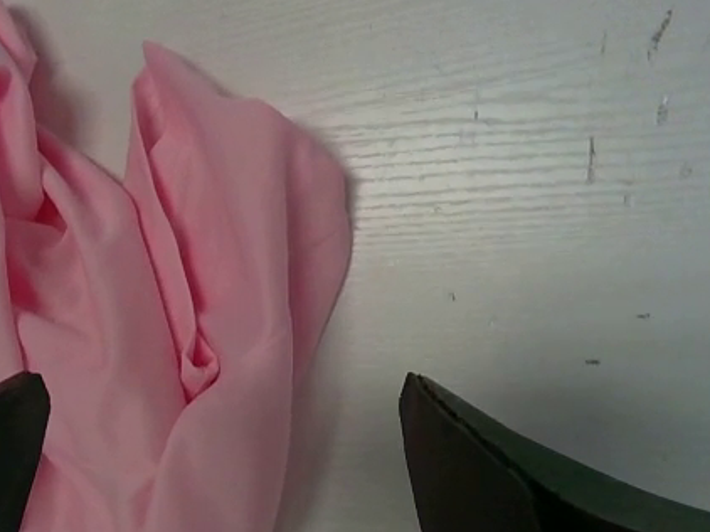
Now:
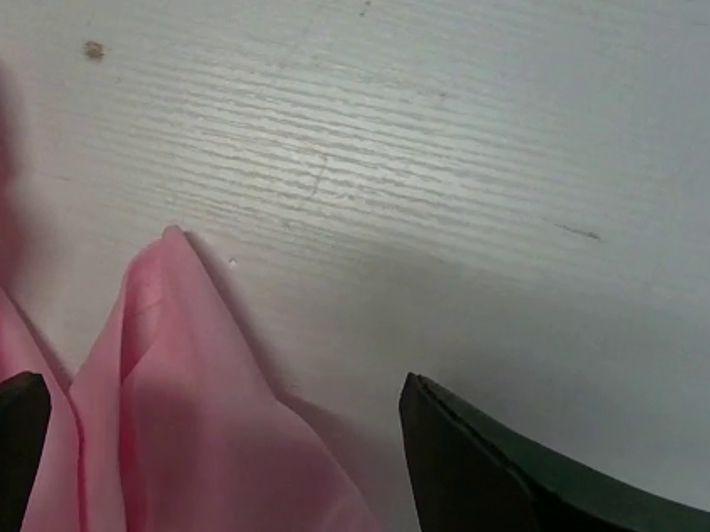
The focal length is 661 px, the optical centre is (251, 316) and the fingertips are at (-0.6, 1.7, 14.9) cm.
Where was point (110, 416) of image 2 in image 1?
[148, 185]
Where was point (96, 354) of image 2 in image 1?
[131, 154]
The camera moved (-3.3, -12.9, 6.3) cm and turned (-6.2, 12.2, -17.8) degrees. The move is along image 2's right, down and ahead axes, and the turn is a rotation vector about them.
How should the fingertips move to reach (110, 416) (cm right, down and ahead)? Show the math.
In image 1: (148, 185)
Lens distortion: small
Without the rotation = (148, 185) rotated by (6.2, -12.2, 17.8) degrees = (55, 50)
Parallax in y = 50 - 416 = -366 px
Pixels from centre = 50 - 316 = -266 px
Depth = (focal length * move down - pixels from centre * move ahead) / parallax = (661 * (-12.9) - (-266) * 6.3) / (-366) = (-8526.9 - (-1675.8)) / (-366) = -6851.1 / (-366) = 18.7 cm
Right of the camera = (x - centre x) * depth / focal length = (110 - 251) * 18.7 / 661 = -4.0 cm
Down from the camera = (y - centre y) * depth / focal length = (416 - 316) * 18.7 / 661 = 2.8 cm
Offset = (right, down, depth) - fingertips = (-4.0, 2.8, 18.7) - (-0.6, 1.7, 14.9) = (-3.4, 1.1, 3.8) cm
Between the fingers? no
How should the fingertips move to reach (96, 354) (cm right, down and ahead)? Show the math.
In image 1: (131, 154)
Lens distortion: small
Without the rotation = (131, 154) rotated by (6.2, -12.2, 17.8) degrees = (46, 10)
Parallax in y = 10 - 354 = -344 px
Pixels from centre = 10 - 316 = -306 px
Depth = (focal length * move down - pixels from centre * move ahead) / parallax = (661 * (-12.9) - (-306) * 6.3) / (-344) = (-8526.9 - (-1927.8)) / (-344) = -6599.1 / (-344) = 19.2 cm
Right of the camera = (x - centre x) * depth / focal length = (96 - 251) * 19.2 / 661 = -4.5 cm
Down from the camera = (y - centre y) * depth / focal length = (354 - 316) * 19.2 / 661 = 1.1 cm
Offset = (right, down, depth) - fingertips = (-4.5, 1.1, 19.2) - (-0.6, 1.7, 14.9) = (-3.9, -0.6, 4.3) cm
Between the fingers? no
